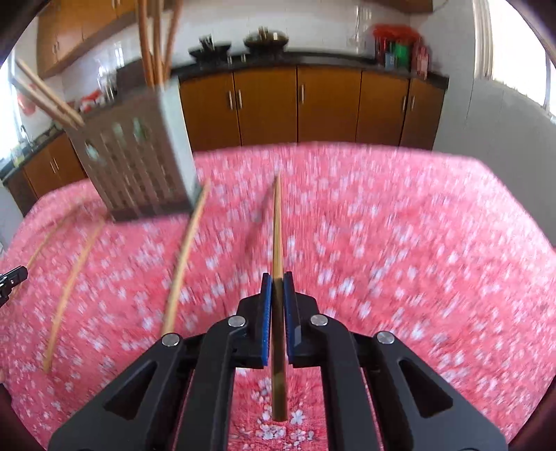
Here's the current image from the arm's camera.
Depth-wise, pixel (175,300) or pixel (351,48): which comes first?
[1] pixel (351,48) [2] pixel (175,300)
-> 2
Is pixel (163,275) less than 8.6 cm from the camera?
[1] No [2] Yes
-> 1
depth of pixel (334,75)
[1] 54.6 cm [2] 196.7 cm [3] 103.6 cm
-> 3
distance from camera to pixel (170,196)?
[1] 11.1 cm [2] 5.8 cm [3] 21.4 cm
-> 3
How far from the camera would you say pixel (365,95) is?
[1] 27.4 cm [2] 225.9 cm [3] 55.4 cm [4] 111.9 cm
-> 4
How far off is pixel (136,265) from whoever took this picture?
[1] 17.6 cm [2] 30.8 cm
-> 1
